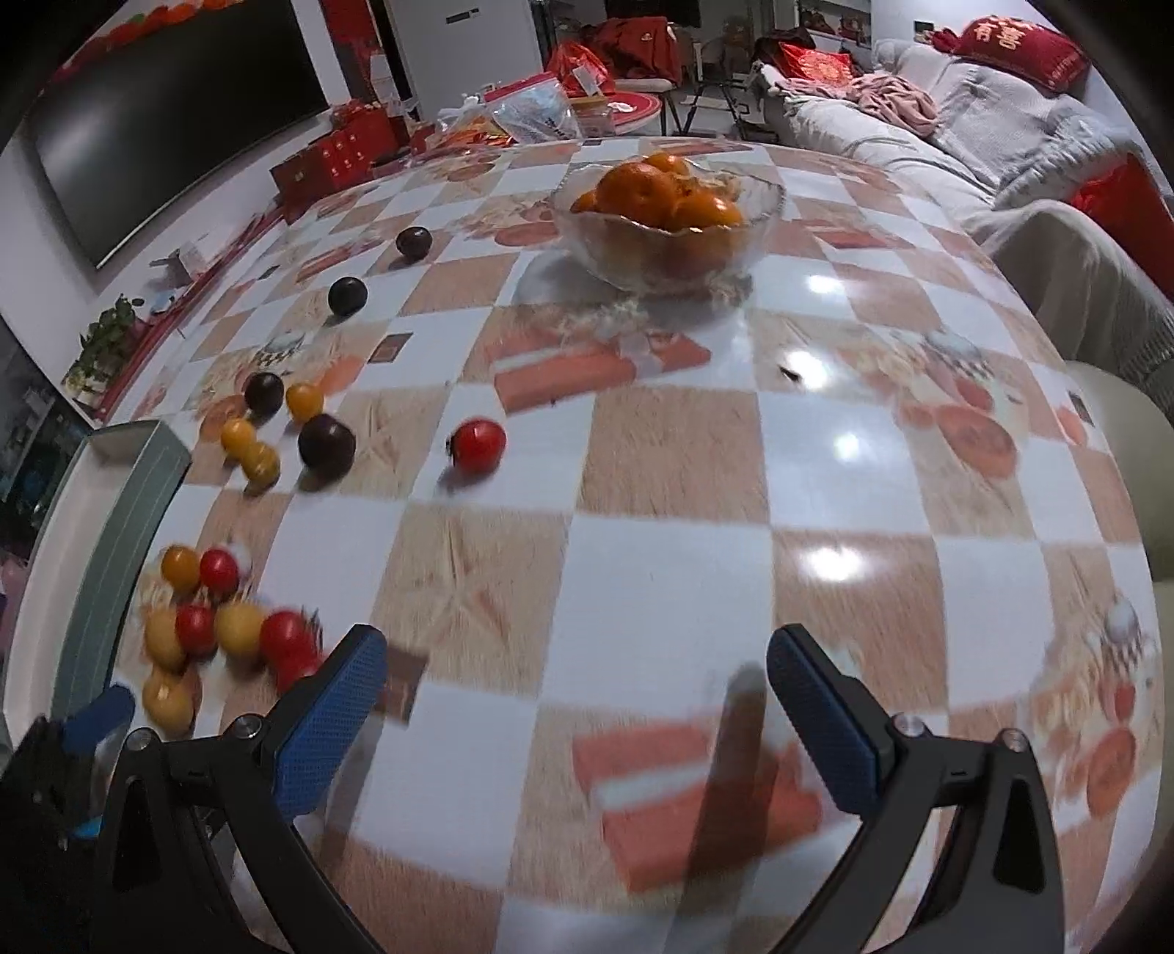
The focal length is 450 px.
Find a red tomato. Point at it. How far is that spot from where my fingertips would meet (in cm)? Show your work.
Where the fingertips would meet: at (580, 626), depth ~ 12.9 cm
Red tomato: at (478, 442), depth ~ 15.6 cm
Forward = object depth - fingertip depth = 15.6 - 12.9 = 2.7 cm
Right of the fingertips ~ -3.5 cm
Down from the fingertips ~ -5.8 cm
Total distance = sqrt(forward**2 + right**2 + down**2) = sqrt(2.7**2 + (-3.5)**2 + (-5.8)**2) = 7.3 cm
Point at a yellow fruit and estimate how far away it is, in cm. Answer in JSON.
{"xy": [238, 621], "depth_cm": 12.4}
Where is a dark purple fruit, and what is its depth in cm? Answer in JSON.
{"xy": [323, 442], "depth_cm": 16.6}
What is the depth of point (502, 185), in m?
0.340
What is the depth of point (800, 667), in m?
0.087
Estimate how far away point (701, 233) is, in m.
0.160
